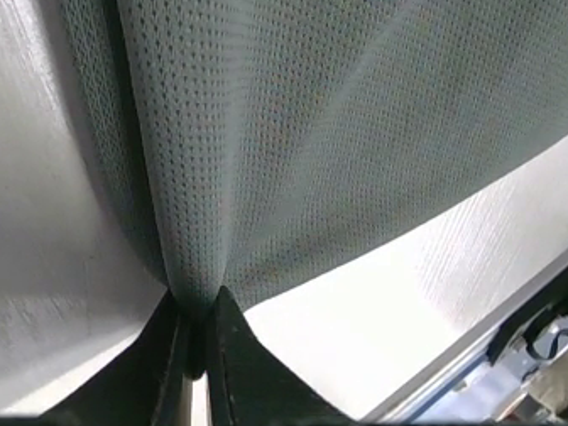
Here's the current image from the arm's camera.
depth of point x=210, y=171

0.115 m

What's the distance from my viewpoint to point x=431, y=333?

0.357 m

Check the photo: how much farther is point x=393, y=256 than point x=567, y=54?

0.051 m

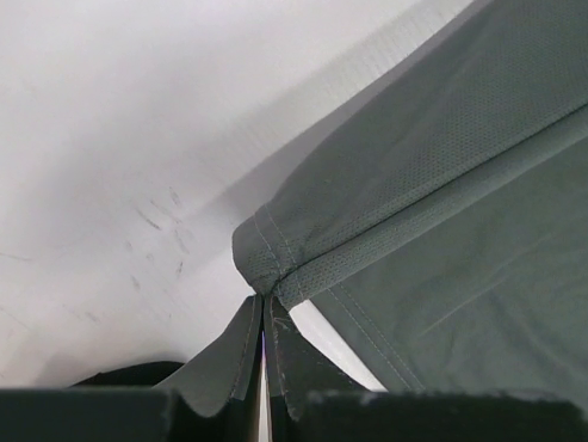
depth of point x=562, y=114

0.185 m

What's the distance from my viewpoint to point x=62, y=25?

0.236 m

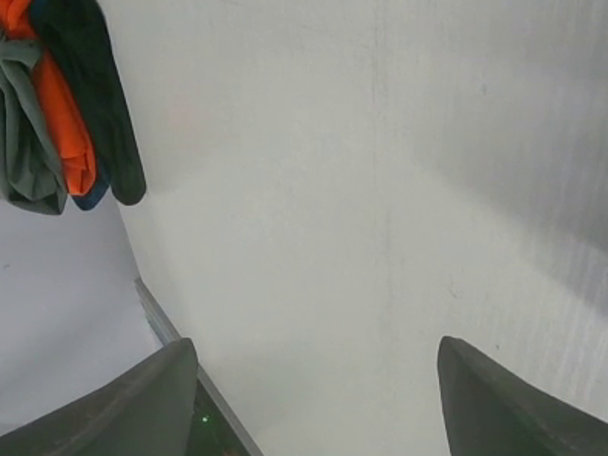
depth of point x=496, y=209

0.182 m

What's the distance from my viewpoint to point x=412, y=115?

0.203 m

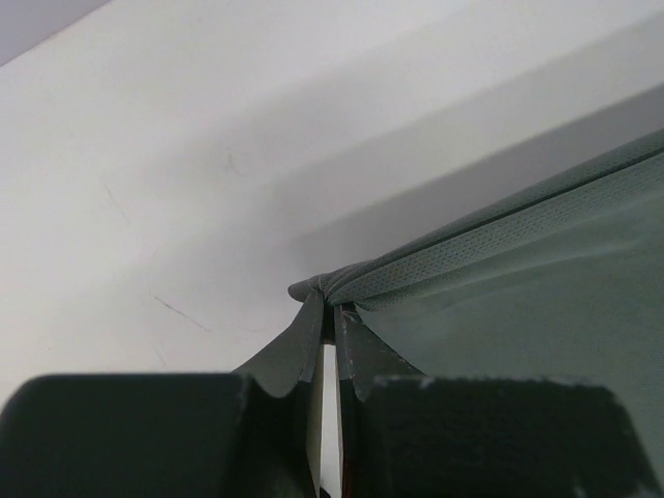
depth of point x=74, y=59

0.245 m

What's the distance from my viewpoint to point x=329, y=48?

0.211 m

